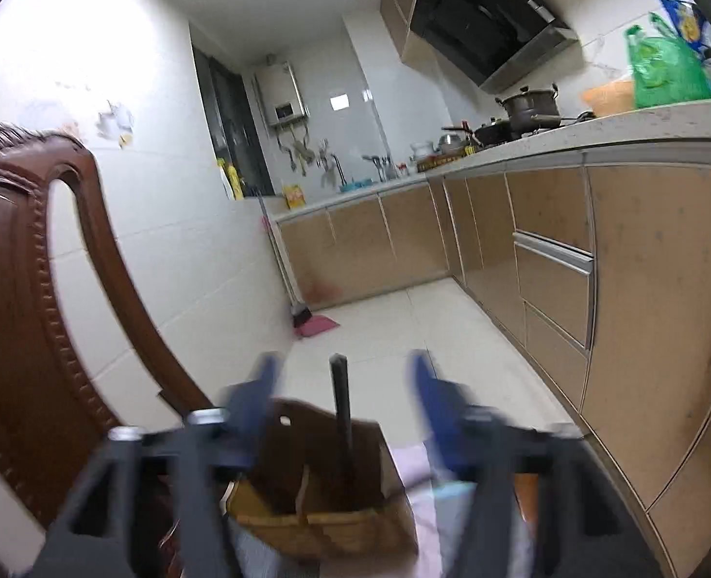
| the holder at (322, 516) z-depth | 0.18m |
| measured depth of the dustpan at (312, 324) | 1.99m |
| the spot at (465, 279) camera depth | 1.77m |
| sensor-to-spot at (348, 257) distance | 2.19m |
